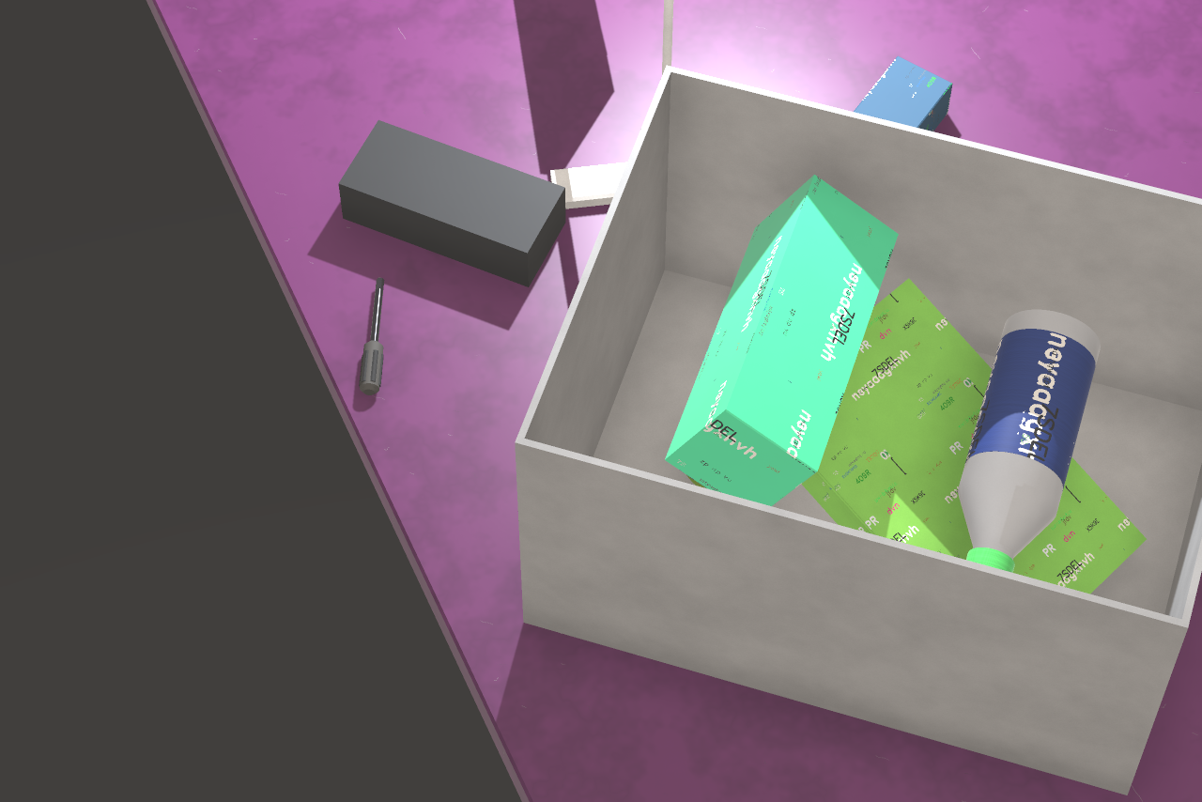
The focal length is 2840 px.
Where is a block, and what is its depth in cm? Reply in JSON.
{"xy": [453, 203], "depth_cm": 198.3}
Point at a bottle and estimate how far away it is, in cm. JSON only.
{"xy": [1025, 433], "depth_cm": 177.8}
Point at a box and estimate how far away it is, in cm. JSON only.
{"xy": [784, 347], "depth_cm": 173.1}
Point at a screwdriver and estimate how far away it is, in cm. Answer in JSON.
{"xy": [373, 349], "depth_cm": 194.9}
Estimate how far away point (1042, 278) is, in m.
1.87
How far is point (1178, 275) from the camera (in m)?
1.82
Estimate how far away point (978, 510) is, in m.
1.77
